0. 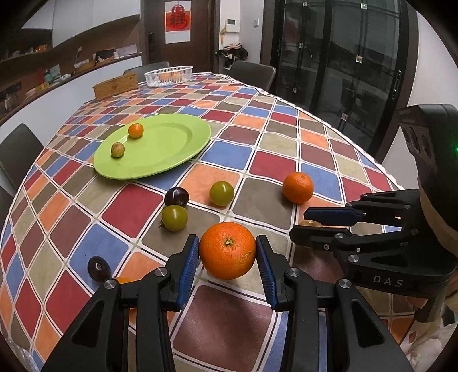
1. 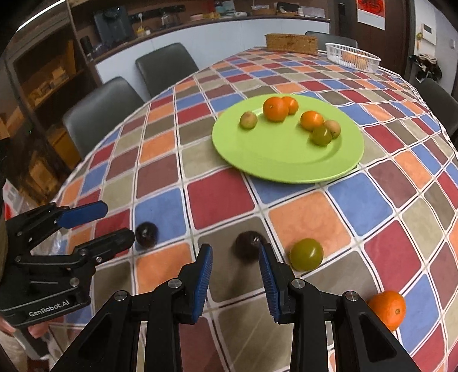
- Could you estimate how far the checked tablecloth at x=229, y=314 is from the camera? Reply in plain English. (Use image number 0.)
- I'd say 12.4 centimeters.
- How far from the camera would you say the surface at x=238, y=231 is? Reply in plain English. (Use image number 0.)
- About 11.5 centimeters from the camera.
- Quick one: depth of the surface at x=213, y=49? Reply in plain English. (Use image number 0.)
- Roughly 176.2 centimeters from the viewpoint.
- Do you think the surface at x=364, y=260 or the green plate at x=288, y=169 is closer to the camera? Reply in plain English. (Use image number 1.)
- The surface at x=364, y=260 sits closer.
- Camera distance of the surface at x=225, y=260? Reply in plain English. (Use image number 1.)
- 16.1 centimeters or so.
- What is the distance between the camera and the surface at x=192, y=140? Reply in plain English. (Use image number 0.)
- Approximately 28.5 centimeters.
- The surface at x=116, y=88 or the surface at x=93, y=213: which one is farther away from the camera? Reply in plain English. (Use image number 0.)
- The surface at x=116, y=88 is more distant.
